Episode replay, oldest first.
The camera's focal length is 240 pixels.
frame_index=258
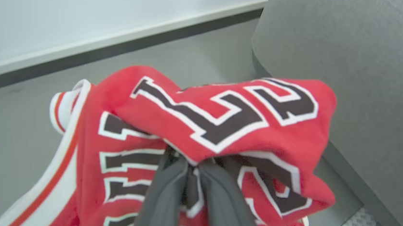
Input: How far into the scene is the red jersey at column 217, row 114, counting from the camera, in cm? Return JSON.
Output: {"estimate_cm": 8.6}
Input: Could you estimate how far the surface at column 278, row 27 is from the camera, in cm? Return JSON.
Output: {"estimate_cm": 46.3}
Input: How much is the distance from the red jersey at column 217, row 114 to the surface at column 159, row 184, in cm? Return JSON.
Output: {"estimate_cm": 3.2}
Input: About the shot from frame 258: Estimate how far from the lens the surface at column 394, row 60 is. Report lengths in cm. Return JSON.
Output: {"estimate_cm": 32.1}
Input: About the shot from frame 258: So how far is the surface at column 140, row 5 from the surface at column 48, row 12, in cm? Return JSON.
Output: {"estimate_cm": 20.0}
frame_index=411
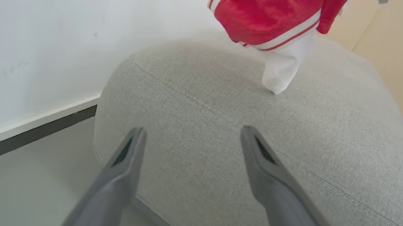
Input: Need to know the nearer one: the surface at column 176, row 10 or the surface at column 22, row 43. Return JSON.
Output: {"estimate": "surface at column 22, row 43"}
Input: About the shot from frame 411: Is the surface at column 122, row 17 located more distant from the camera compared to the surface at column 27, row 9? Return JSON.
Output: {"estimate": true}
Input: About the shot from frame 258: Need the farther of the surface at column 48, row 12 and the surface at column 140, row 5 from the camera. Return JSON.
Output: {"estimate": "surface at column 140, row 5"}
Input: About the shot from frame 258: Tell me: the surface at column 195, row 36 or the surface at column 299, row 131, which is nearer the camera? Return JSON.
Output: {"estimate": "surface at column 299, row 131"}
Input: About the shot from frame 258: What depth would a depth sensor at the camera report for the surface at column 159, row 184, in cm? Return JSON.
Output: {"estimate_cm": 7.1}
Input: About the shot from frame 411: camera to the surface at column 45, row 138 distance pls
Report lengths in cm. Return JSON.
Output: {"estimate_cm": 57.8}
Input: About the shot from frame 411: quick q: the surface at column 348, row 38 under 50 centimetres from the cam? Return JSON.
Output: {"estimate": false}
